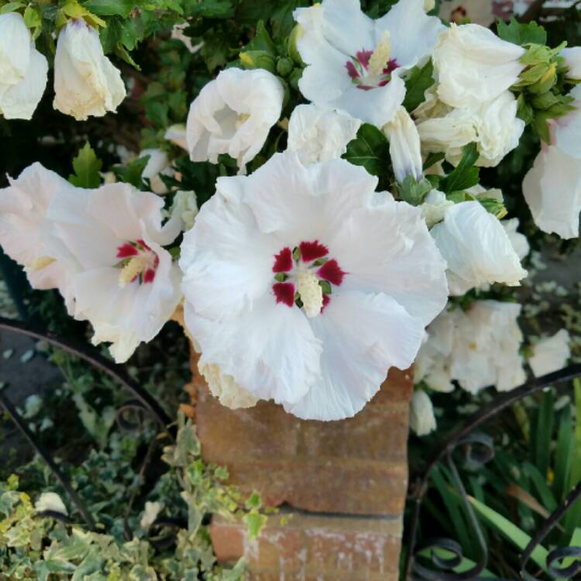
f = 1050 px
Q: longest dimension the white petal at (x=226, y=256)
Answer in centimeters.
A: 5.6
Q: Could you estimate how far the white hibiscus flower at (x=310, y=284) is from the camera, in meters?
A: 0.431
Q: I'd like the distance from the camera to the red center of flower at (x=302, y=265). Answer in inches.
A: 17.7
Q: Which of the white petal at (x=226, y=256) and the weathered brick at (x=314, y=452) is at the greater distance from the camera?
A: weathered brick
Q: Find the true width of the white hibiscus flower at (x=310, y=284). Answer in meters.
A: 0.103
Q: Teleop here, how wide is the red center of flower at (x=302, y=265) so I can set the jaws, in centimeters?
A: 2.9
